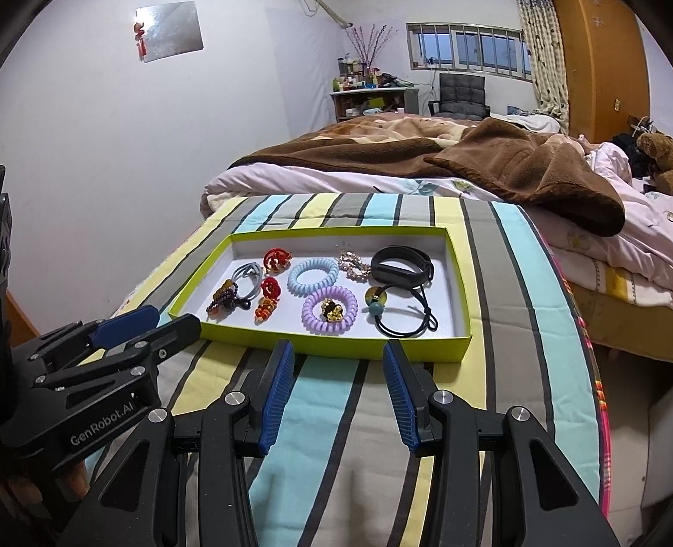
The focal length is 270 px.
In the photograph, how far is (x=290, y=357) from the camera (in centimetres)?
11.0

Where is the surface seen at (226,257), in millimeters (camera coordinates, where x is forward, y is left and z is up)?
(333, 146, 22)

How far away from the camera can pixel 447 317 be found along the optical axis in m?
0.222

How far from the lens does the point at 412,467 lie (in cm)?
13.2

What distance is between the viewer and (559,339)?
0.171 m

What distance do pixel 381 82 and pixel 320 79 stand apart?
544mm

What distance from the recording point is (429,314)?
22.0 cm

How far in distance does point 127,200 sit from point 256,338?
1248 mm

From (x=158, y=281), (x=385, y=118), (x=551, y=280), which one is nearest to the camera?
(x=551, y=280)

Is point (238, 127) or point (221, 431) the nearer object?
point (221, 431)

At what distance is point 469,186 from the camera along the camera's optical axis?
0.508 meters

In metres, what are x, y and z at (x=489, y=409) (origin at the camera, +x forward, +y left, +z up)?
(0.150, -0.110, -0.096)

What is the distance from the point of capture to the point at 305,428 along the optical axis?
16.4 cm

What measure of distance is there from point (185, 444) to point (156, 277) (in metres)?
0.367

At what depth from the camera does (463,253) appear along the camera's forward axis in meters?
0.289

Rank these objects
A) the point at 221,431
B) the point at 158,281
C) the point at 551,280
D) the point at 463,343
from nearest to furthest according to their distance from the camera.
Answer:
the point at 221,431 < the point at 463,343 < the point at 551,280 < the point at 158,281

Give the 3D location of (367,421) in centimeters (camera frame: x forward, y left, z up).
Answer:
(16.3, -2.1, -10.2)

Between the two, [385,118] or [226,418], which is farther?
[385,118]

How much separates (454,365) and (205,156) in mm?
1556

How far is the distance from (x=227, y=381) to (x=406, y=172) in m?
0.637

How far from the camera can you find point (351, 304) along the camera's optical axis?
0.241 metres

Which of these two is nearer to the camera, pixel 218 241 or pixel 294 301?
pixel 294 301

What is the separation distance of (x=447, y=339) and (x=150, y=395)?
176mm
